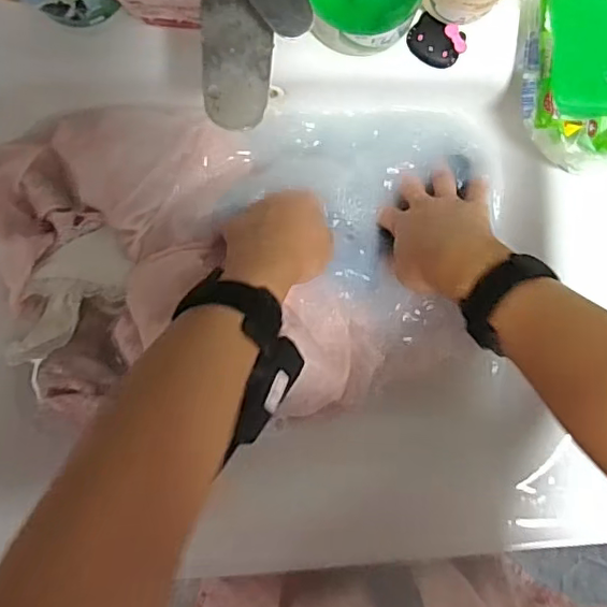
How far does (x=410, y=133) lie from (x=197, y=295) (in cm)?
23.1

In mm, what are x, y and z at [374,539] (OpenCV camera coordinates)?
(56, 165, 479)

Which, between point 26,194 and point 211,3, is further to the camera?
point 26,194

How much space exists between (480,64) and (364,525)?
1.243ft

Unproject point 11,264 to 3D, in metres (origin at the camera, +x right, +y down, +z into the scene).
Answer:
(-0.209, -0.034, 0.488)

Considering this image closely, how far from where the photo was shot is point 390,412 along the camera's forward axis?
511 millimetres

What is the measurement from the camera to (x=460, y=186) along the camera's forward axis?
49.0 centimetres

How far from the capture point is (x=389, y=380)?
516 mm

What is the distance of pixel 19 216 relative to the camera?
0.49m

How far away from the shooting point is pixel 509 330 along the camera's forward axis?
1.134 feet

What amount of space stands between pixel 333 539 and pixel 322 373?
0.374ft

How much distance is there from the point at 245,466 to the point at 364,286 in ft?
0.52

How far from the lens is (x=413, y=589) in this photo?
1.455 ft

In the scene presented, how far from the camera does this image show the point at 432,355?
0.51m

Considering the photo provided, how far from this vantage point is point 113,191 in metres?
0.50

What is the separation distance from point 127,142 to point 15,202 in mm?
90

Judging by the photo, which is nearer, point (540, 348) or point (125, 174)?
point (540, 348)

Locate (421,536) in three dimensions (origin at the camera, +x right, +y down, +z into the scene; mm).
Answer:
(90, 165, 477)

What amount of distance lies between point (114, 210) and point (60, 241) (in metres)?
0.04

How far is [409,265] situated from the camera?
44.3 centimetres
